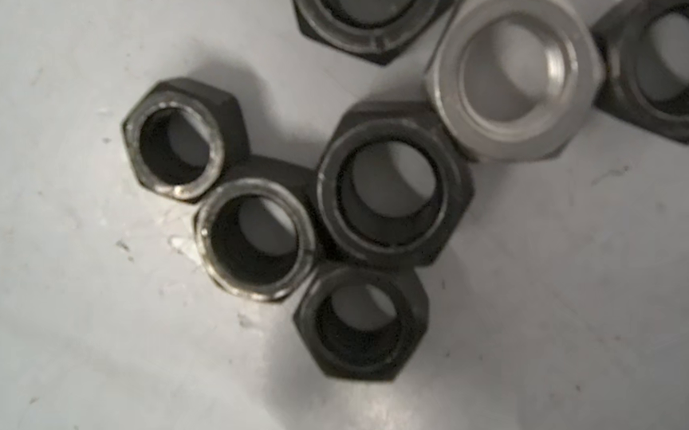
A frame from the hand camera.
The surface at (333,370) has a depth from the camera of 4 inches.
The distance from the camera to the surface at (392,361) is 4 inches.
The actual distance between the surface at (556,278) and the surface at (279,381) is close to 2 inches.
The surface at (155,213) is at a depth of 4 inches.
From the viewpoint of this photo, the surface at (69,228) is 4 inches away.
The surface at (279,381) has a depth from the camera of 4 inches.
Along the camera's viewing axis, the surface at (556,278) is 4 inches out.
